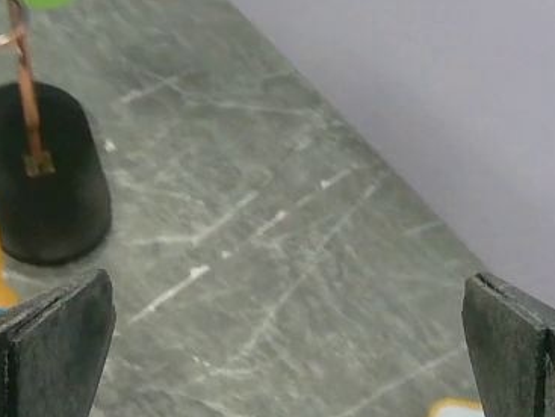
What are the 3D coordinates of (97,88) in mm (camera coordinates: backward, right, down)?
(-710, -211, -141)

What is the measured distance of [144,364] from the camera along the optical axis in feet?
1.87

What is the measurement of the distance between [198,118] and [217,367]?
0.30 m

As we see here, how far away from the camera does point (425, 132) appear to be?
0.68 metres

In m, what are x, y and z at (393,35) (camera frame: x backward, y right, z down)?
(-0.646, 0.128, -0.190)

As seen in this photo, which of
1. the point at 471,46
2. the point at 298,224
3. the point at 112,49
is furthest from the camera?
the point at 112,49

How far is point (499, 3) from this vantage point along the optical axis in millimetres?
531

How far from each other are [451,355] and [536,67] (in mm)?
318

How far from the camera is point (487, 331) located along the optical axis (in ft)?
0.42

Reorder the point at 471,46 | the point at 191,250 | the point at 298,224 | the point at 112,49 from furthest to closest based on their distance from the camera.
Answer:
the point at 112,49 → the point at 298,224 → the point at 191,250 → the point at 471,46

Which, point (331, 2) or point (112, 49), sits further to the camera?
point (112, 49)

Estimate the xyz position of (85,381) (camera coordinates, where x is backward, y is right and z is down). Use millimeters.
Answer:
(-131, -42, 38)

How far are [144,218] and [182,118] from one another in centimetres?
14.2

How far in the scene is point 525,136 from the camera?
582 millimetres

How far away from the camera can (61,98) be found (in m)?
0.67

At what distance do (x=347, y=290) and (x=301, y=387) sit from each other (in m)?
0.12

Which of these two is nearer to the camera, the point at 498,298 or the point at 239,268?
the point at 498,298

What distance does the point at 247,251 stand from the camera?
2.137 ft

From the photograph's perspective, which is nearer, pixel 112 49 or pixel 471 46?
pixel 471 46

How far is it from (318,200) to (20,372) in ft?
2.01

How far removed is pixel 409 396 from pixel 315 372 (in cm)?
10.4

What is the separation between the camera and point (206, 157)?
0.70 m

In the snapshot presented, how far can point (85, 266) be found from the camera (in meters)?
0.60
